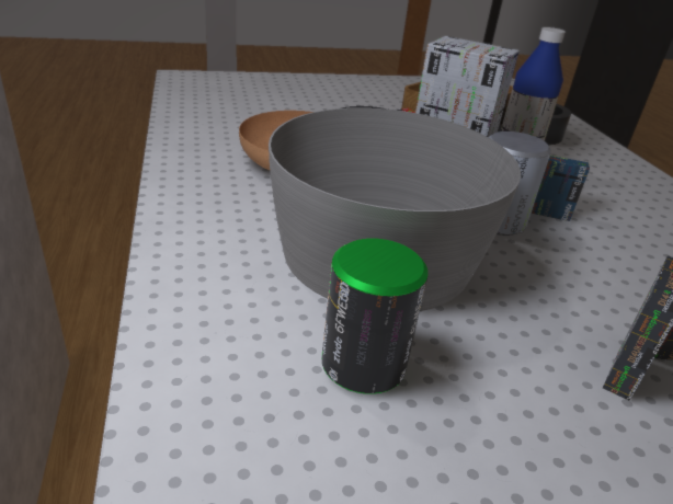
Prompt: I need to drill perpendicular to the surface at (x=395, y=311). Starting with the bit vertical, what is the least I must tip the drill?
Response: 90 degrees

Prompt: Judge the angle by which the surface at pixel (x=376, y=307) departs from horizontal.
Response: 90 degrees

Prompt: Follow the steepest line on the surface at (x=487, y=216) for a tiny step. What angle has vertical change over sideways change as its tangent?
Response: 86 degrees

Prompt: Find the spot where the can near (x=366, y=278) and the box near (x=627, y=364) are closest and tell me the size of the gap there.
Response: 17.2 cm

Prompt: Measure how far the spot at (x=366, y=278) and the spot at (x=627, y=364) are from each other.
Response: 24.0 cm

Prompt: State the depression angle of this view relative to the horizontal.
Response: 33 degrees

